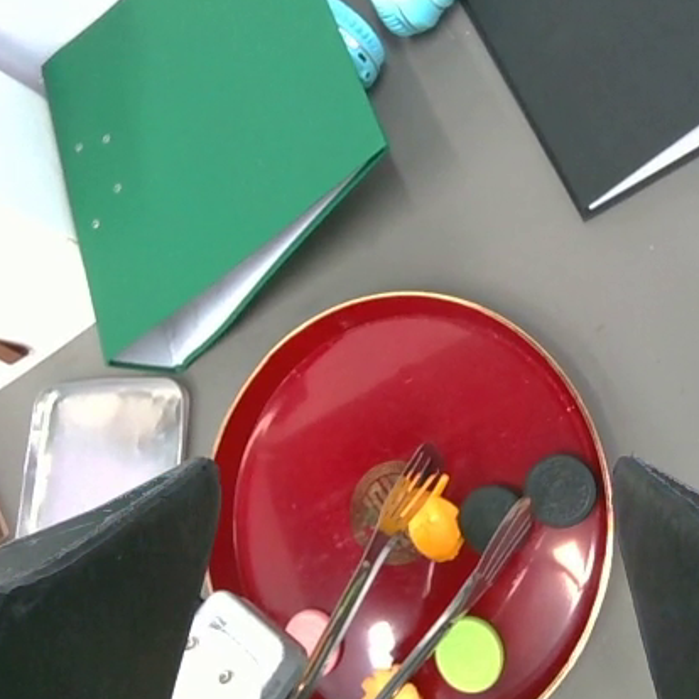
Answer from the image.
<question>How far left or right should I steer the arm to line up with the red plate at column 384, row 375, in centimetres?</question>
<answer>2.9 cm left</answer>
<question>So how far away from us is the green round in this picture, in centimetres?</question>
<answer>approximately 41.2 cm</answer>
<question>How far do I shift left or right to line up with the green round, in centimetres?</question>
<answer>2.9 cm right</answer>
